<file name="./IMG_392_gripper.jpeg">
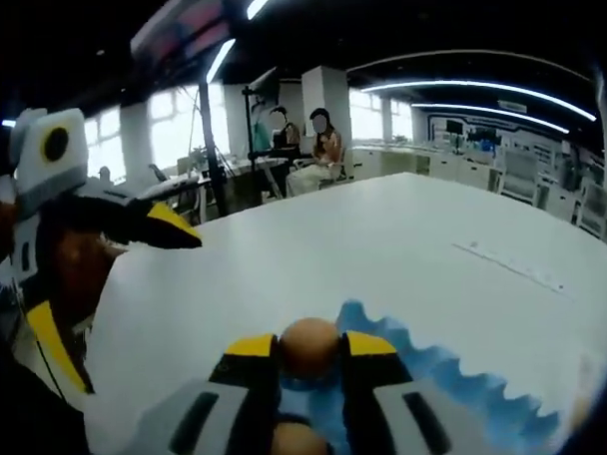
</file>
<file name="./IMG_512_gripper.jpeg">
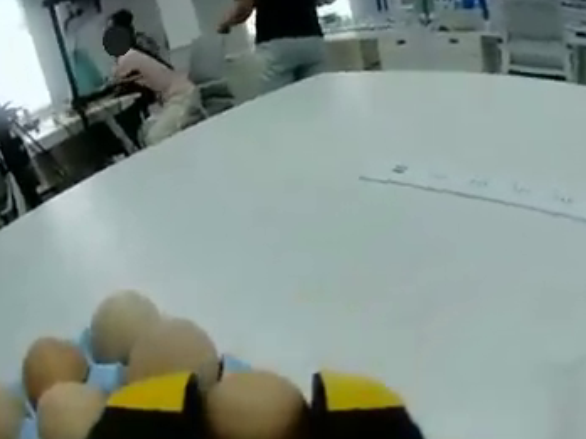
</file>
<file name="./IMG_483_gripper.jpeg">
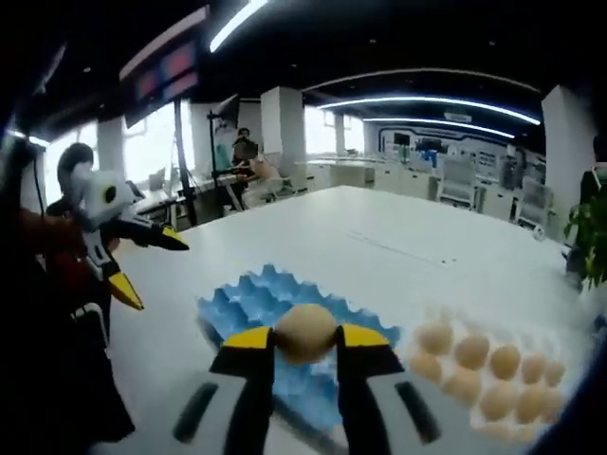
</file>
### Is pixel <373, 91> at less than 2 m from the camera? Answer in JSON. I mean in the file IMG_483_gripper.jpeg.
{"result": false}

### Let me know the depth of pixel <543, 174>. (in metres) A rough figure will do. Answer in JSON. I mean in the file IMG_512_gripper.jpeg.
{"result_m": 0.3}

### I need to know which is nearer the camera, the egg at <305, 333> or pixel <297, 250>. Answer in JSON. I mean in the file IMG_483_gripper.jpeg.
{"result": "egg at <305, 333>"}

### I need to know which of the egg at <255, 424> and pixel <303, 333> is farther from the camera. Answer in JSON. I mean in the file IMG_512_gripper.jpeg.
{"result": "pixel <303, 333>"}

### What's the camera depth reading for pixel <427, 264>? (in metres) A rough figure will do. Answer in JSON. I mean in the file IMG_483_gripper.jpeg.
{"result_m": 0.3}

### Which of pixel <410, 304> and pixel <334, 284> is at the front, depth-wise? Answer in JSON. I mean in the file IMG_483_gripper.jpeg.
{"result": "pixel <410, 304>"}

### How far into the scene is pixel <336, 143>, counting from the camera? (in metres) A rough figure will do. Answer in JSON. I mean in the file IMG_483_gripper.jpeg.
{"result_m": 5.5}

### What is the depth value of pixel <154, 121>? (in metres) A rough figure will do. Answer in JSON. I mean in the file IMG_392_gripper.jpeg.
{"result_m": 2.9}

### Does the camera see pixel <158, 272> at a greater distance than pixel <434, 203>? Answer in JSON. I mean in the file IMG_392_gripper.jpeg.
{"result": false}

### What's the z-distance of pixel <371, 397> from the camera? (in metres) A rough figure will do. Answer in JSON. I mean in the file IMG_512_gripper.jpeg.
{"result_m": 0.1}

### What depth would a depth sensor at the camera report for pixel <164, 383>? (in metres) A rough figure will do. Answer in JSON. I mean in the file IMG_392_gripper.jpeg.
{"result_m": 0.1}

